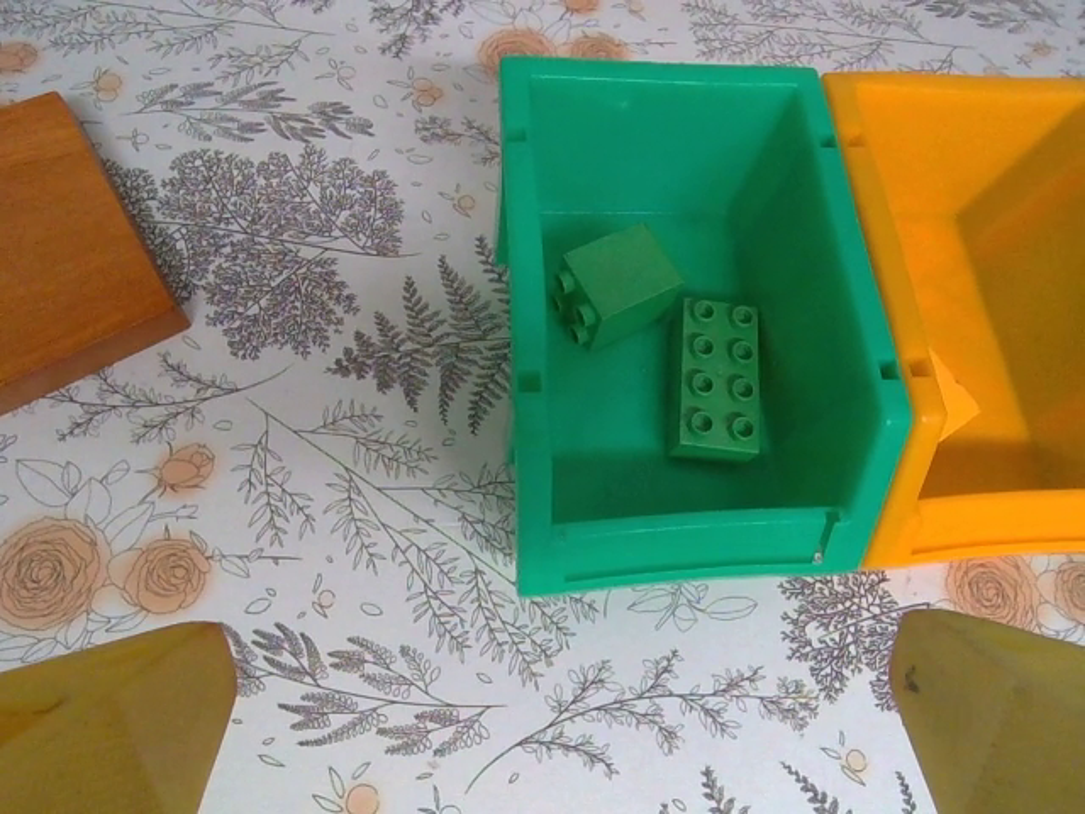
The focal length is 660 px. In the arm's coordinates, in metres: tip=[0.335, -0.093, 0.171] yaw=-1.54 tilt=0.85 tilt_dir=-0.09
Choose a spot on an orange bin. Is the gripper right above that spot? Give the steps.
Orange bin: at (967, 165)
Spot straight below the gripper: (500, 667)
Offset right in the picture ≈ 0.197 m
Offset up in the picture ≈ 0.202 m
Picture right, in the arm's axes = (cos(yaw), sin(yaw)) = (cos(-1.54), sin(-1.54)) = (0.031, -1.000)
Picture up, in the arm's axes = (-sin(yaw), cos(yaw)) = (1.000, 0.031)
Move = offset right × picture right + offset up × picture up = 0.197 × (0.031, -1.000) + 0.202 × (1.000, 0.031) = (0.208, -0.191) m
Target = tip + move = (0.335, -0.093) + (0.208, -0.191) = (0.543, -0.284) m
Distance to move = √(0.208² + (-0.191)²) = 0.282 m
Lined up (within 0.02 m)? 0.282 ≥ 0.02, so no
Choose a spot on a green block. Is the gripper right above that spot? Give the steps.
Green block: at (717, 382)
Spot straight below the gripper: (500, 667)
Offset right in the picture ≈ 0.082 m
Offset up in the picture ≈ 0.104 m
Picture right, in the arm's axes = (cos(yaw), sin(yaw)) = (cos(-1.54), sin(-1.54)) = (0.031, -1.000)
Picture up, in the arm's axes = (-sin(yaw), cos(yaw)) = (1.000, 0.031)
Move = offset right × picture right + offset up × picture up = 0.082 × (0.031, -1.000) + 0.104 × (1.000, 0.031) = (0.107, -0.079) m
Target = tip + move = (0.335, -0.093) + (0.107, -0.079) = (0.442, -0.172) m
Distance to move = √(0.107² + (-0.079)²) = 0.133 m
Lined up (within 0.02 m)? 0.133 ≥ 0.02, so no
